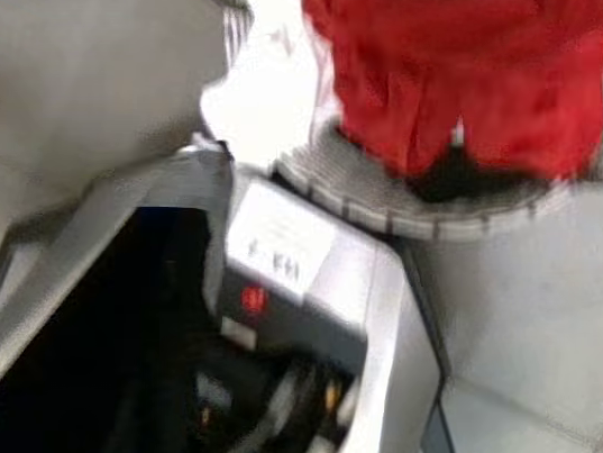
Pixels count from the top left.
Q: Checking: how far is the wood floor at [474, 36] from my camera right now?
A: No wood floor visible.
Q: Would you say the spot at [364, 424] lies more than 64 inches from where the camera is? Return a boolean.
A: False
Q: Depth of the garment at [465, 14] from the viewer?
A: 19.4 inches.
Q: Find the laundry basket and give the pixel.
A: [412, 215]
